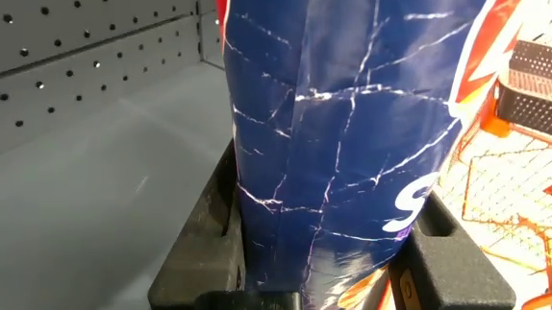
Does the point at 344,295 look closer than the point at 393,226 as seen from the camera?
No

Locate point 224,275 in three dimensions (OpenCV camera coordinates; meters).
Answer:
(-0.011, 0.026, 0.068)

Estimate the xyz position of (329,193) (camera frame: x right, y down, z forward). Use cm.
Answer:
(1.1, 0.8, 6.4)

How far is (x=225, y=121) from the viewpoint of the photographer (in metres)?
0.250

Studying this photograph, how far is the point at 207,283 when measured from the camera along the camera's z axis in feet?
0.216

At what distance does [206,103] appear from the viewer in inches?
10.36

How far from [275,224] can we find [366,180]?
0.024m

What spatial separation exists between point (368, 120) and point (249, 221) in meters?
0.041

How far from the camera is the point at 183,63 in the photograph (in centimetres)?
28.9

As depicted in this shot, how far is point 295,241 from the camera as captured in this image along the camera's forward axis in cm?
7.6

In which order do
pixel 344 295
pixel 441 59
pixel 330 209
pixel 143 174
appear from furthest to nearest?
pixel 143 174
pixel 344 295
pixel 330 209
pixel 441 59

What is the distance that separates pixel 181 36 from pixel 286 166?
0.825ft

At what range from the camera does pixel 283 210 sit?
70 millimetres

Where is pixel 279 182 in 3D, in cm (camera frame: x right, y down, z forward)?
(0.1, 0.6, 6.5)

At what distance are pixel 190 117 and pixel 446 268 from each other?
8.37 inches

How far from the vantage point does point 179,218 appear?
18.3 cm

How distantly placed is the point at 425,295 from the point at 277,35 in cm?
6.2

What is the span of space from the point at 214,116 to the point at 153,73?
66 mm

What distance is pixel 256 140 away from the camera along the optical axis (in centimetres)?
6.1

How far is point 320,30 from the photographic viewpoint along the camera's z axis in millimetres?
44

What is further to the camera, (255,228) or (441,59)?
(255,228)

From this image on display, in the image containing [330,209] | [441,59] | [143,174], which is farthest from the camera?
[143,174]
